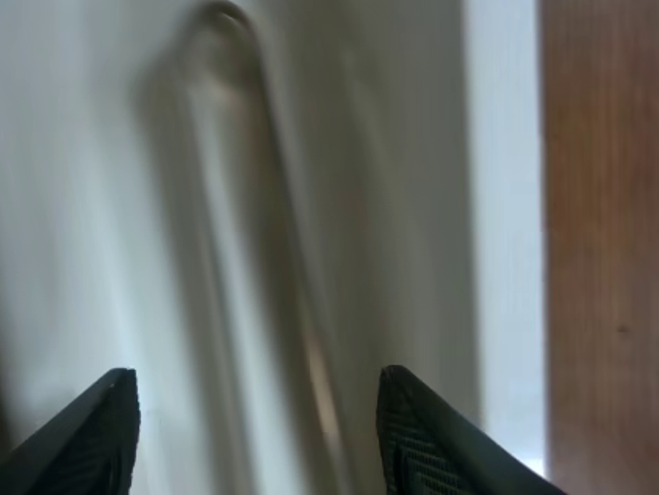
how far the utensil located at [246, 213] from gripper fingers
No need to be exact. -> 7 cm
